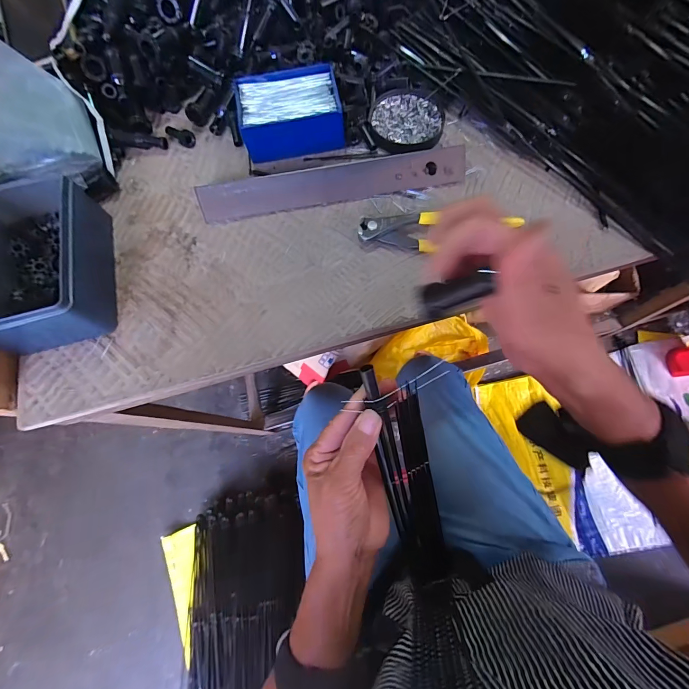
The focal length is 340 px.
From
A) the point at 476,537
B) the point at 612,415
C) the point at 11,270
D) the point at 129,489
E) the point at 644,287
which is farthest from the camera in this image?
the point at 129,489

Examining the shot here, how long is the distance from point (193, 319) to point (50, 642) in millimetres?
1185

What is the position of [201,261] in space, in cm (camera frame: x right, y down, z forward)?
(-15.0, -8.8, 36.7)

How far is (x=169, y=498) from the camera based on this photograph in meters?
1.081

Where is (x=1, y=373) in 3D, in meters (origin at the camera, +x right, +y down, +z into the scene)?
(-0.320, 0.026, 0.337)

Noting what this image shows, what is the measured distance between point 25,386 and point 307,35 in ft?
1.611

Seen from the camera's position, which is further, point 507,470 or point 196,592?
point 196,592

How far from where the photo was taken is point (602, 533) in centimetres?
96.8

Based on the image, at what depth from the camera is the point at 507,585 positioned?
0.335 metres

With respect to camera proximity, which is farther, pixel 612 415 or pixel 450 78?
pixel 450 78

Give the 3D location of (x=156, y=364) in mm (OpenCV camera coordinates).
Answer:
(-178, 18, 337)

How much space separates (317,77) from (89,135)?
261 millimetres

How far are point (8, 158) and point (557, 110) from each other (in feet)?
1.876

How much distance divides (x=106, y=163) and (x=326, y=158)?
0.249 metres

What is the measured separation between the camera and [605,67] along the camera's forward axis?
1.079 ft

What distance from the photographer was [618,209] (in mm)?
342

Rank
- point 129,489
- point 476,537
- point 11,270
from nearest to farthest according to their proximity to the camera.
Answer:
point 11,270
point 476,537
point 129,489

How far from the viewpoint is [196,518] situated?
1010 mm

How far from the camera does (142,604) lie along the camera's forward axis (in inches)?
39.15

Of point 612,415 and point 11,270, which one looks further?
point 11,270

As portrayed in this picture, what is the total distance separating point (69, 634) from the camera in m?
0.960

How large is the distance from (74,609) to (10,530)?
310 mm

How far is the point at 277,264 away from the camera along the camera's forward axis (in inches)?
14.05
